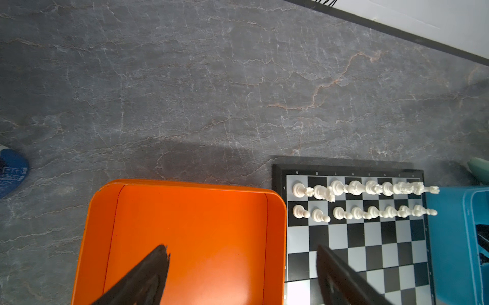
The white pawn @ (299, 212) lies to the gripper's right.
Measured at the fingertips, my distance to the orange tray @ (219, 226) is 13.1 cm.
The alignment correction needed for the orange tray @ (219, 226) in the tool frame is 2.8 cm left and 8.5 cm down.
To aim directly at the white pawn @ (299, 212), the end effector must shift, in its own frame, down.
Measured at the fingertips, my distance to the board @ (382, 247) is 28.2 cm.
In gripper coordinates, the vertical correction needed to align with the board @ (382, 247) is 14.6 cm down.
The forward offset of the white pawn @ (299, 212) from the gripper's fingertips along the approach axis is 10.5 cm.
